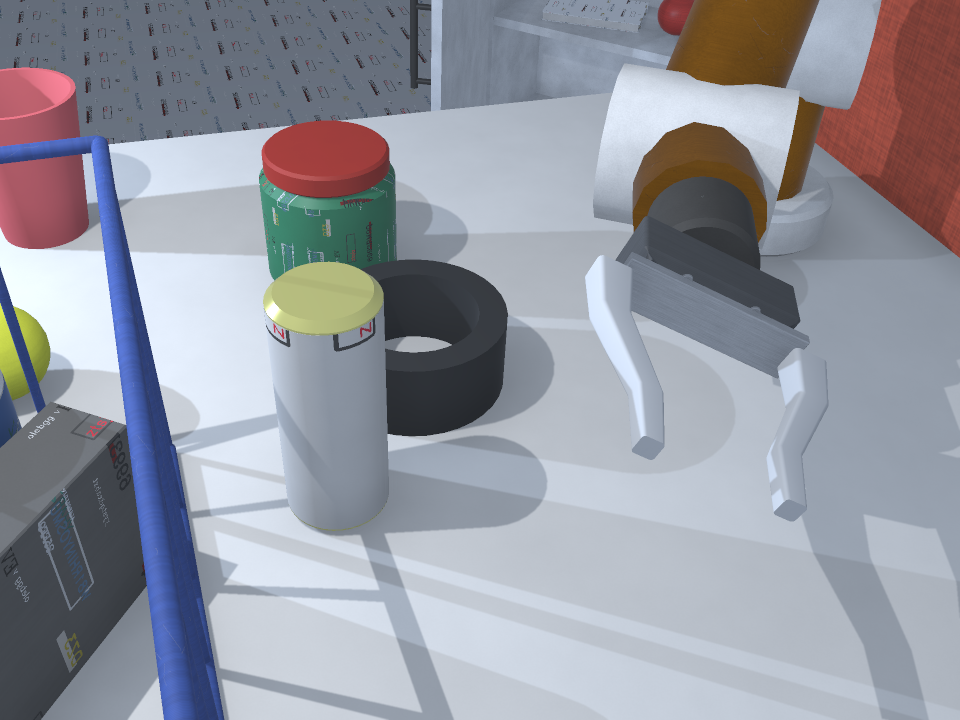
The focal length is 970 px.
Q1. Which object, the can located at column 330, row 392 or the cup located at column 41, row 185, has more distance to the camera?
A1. cup

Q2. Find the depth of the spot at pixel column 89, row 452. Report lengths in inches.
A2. 15.7

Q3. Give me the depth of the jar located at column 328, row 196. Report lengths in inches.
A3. 23.4

